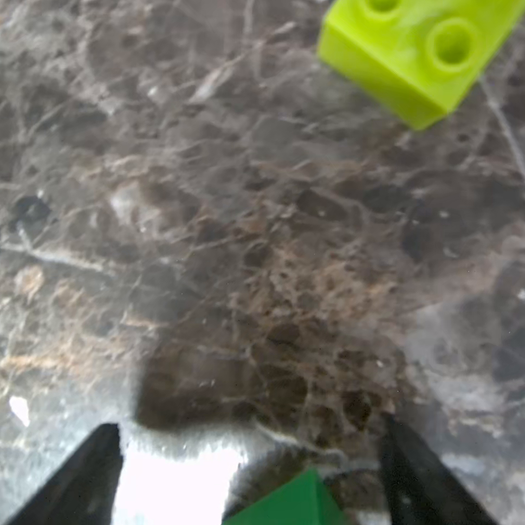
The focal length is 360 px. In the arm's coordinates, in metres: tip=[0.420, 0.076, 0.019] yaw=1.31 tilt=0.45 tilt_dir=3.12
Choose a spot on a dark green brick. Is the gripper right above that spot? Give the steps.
Dark green brick: pixel (290, 514)
Going straight down, the gripper lands at: (251, 425)
Gap right in the picture ≈ 0.011 m
Gap up in the picture ≈ -0.015 m
Picture right, in the arm's axes = (cos(yaw), sin(yaw)) = (cos(1.31), sin(1.31)) = (0.258, 0.966)
Picture up, in the arm's axes = (-sin(yaw), cos(yaw)) = (-0.966, 0.258)
Move = gap right · picture right + gap up · picture up = 0.011 · (0.258, 0.966) + (-0.015) · (-0.966, 0.258) = (0.017, 0.007) m
New position = tip + move = (0.420, 0.076) + (0.017, 0.007) = (0.437, 0.083) m
Distance to move = √(0.017² + 0.007²) = 0.018 m
Lined up (within 0.02 m)? 0.018 < 0.02, so yes
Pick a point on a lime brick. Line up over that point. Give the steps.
Lime brick: pixel (435, 8)
Going straight down, the gripper lands at: (251, 425)
Gap right in the picture ≈ 0.039 m
Gap up in the picture ≈ 0.092 m
Picture right, in the arm's axes = (cos(yaw), sin(yaw)) = (cos(1.31), sin(1.31)) = (0.258, 0.966)
Picture up, in the arm's axes = (-sin(yaw), cos(yaw)) = (-0.966, 0.258)
Move = gap right · picture right + gap up · picture up = 0.039 · (0.258, 0.966) + 0.092 · (-0.966, 0.258) = (-0.079, 0.061) m
New position = tip + move = (0.420, 0.076) + (-0.079, 0.061) = (0.341, 0.137) m
Distance to move = √((-0.079)² + 0.061²) = 0.100 m
Lined up before the move (within 0.02 m)? 0.100 ≥ 0.02, so no
